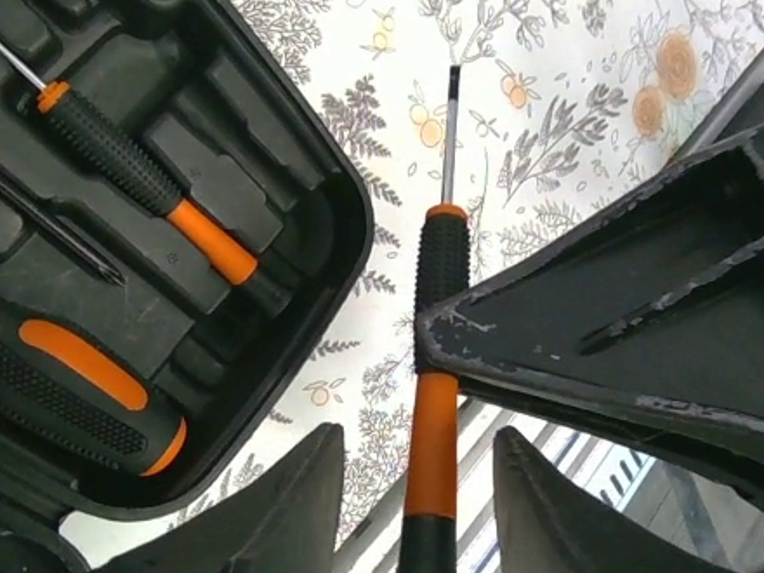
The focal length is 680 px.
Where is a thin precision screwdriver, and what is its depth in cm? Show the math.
Location: (117, 157)
Edge pixels: (60, 136), (89, 103)
Size in the image = sqrt((89 - 60)^2 + (136 - 103)^2) = 44 px
Actual size: about 1.3 cm
Distance from the camera = focal length * actual size / size in the image = 680 * 1.3 / 44 = 20.1 cm
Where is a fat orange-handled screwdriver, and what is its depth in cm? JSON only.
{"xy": [32, 367], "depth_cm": 18.1}
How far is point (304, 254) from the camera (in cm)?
24.4
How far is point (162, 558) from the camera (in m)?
0.07
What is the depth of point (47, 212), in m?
0.19
